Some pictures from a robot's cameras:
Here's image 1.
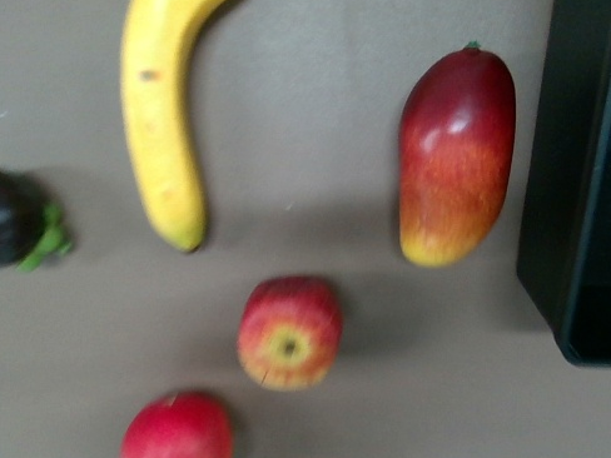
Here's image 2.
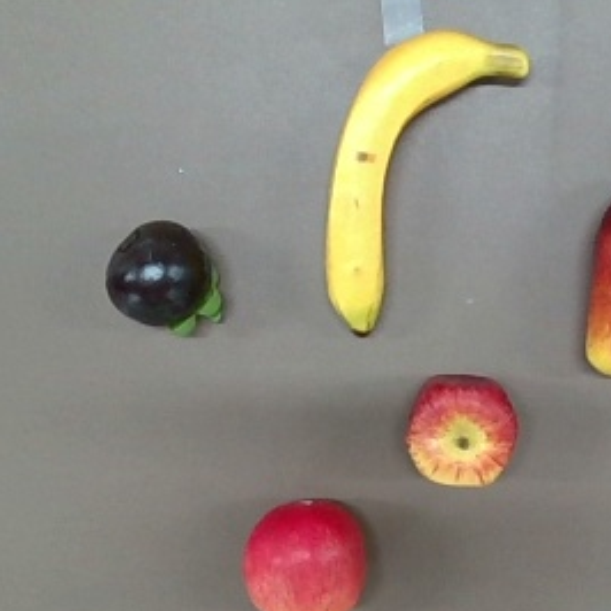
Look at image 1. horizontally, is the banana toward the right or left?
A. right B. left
B

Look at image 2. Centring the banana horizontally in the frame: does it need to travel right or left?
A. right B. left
B

